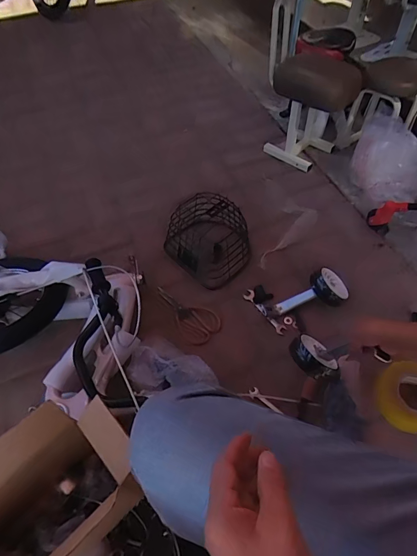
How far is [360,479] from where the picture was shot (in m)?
0.333

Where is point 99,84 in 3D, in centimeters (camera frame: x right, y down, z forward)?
(-42.3, -75.3, 138.1)

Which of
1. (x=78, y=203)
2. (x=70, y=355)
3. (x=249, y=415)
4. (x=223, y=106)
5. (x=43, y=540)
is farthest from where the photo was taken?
(x=223, y=106)

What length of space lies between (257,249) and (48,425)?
712mm

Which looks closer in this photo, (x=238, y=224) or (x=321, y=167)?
(x=238, y=224)

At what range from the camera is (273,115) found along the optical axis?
1.450 metres

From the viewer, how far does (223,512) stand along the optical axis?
0.799 feet

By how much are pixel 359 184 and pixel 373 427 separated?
2.537 ft

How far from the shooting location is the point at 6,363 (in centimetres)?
84.0

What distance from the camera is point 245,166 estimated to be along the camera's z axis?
1280mm

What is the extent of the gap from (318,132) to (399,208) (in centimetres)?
53.2

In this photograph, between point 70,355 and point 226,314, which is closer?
point 70,355

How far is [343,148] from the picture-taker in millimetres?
1304

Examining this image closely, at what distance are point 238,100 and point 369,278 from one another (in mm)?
984

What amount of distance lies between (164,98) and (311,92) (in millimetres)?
576

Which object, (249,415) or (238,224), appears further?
(238,224)

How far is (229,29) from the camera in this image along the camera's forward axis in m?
1.824

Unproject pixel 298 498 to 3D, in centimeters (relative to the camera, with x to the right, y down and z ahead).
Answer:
(7.9, 19.3, 31.1)

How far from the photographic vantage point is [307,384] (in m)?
0.816

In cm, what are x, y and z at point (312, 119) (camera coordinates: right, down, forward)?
(37.9, -57.4, 128.8)

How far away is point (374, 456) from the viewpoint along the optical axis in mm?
364

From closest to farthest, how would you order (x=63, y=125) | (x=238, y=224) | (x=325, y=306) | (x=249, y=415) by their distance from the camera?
(x=249, y=415), (x=325, y=306), (x=238, y=224), (x=63, y=125)

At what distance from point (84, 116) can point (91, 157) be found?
15.3 centimetres
